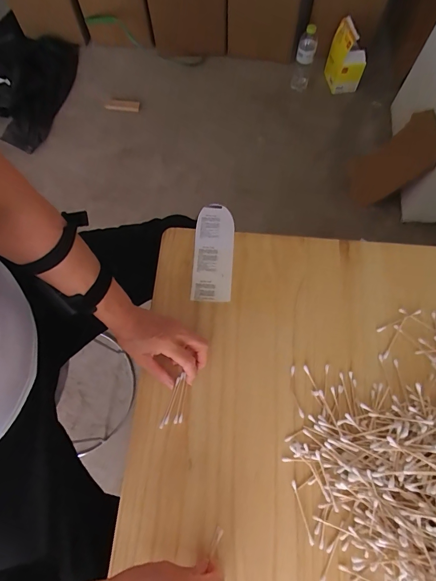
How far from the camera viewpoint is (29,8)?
4.378 ft

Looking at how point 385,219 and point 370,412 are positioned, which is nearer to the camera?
point 370,412

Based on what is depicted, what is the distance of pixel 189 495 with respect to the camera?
437mm

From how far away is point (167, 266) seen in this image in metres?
0.545

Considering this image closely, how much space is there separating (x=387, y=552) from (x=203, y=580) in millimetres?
206

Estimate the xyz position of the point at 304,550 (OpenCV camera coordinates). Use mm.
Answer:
(103, 308, 407)

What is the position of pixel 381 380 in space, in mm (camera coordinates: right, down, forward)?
(225, 123, 472)

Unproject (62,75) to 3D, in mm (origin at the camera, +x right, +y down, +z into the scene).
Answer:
(-655, -902, 1444)

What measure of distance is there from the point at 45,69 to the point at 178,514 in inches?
67.59

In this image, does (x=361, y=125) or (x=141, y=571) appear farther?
(x=361, y=125)

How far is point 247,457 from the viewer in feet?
1.468

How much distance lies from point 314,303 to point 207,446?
0.832 feet

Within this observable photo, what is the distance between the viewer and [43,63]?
56.64 inches

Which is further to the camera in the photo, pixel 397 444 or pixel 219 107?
pixel 219 107

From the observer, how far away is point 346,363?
479 millimetres

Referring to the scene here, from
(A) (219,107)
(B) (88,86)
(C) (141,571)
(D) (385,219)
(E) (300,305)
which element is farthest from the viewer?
(B) (88,86)

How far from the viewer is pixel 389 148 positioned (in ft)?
3.470

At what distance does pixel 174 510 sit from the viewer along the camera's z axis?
432 millimetres

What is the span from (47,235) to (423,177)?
0.987m

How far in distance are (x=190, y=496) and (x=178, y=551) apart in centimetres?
6.0

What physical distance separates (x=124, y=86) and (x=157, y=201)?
1.626ft

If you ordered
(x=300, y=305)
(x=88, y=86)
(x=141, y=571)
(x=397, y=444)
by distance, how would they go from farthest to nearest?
(x=88, y=86) → (x=300, y=305) → (x=397, y=444) → (x=141, y=571)

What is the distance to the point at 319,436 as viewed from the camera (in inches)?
17.52
